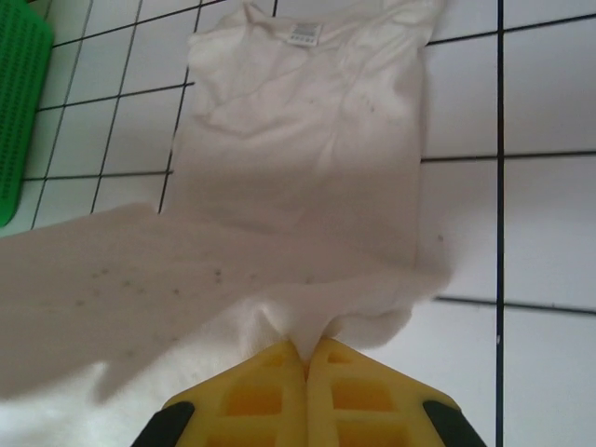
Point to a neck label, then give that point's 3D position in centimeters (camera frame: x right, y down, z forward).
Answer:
(304, 34), at (0.6, -18.2, 34.5)

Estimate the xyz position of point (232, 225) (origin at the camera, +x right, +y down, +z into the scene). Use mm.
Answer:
(-56, -1, 315)

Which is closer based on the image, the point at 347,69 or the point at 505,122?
the point at 505,122

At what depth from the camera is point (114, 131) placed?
16.61 inches

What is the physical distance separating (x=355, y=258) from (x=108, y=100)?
1.200ft

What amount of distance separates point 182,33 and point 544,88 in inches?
14.31

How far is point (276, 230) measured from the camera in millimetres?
301

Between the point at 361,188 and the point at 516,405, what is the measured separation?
0.564 ft

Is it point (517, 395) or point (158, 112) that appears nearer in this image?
point (517, 395)

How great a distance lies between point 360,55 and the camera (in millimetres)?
302

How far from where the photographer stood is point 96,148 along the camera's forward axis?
428 millimetres

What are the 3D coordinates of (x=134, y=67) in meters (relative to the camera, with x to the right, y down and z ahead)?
(-0.195, -0.191, 0.436)

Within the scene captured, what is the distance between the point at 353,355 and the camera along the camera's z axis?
0.263 feet

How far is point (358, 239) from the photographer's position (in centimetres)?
27.5

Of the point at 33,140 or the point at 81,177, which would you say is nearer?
the point at 81,177

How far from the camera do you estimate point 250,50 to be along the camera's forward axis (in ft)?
1.182

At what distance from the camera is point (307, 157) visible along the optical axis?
310 millimetres

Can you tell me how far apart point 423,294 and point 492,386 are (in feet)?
0.219
